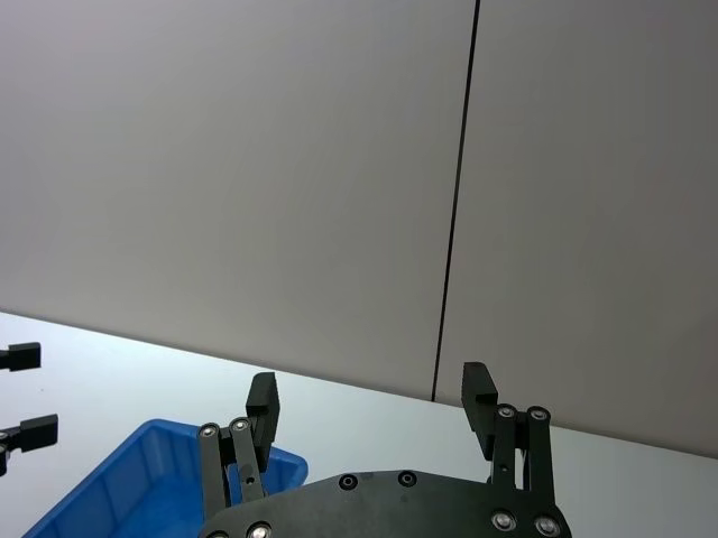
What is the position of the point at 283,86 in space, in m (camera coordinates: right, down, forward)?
(-0.082, -0.203, 0.487)

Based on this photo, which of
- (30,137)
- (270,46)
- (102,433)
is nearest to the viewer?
(270,46)

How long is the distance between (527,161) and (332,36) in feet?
0.786

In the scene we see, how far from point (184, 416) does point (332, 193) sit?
1.083ft

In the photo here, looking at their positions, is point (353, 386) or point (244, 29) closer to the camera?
point (244, 29)

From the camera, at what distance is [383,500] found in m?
0.107

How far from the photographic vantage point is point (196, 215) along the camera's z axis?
579 millimetres

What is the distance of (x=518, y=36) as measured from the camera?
0.411 metres

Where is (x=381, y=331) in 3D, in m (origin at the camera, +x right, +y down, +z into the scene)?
(0.032, 0.080, 0.574)

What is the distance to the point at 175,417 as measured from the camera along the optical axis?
1.779 feet

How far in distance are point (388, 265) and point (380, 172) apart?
4.41 inches

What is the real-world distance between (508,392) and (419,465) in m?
0.155

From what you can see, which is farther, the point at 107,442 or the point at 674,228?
the point at 107,442

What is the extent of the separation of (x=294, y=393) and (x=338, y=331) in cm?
10.3

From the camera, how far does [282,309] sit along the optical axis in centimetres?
60.1

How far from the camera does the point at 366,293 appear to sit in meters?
0.559

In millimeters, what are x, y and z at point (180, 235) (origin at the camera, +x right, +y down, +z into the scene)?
(-241, -46, 598)

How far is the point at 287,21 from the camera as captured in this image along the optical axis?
18.14 inches

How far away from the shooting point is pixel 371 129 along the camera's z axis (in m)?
0.480

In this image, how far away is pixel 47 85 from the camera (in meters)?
0.562

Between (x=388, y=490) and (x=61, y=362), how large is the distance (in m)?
0.676

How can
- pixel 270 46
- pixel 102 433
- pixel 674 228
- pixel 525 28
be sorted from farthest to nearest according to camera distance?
1. pixel 102 433
2. pixel 270 46
3. pixel 674 228
4. pixel 525 28

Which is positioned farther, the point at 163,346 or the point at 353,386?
the point at 163,346
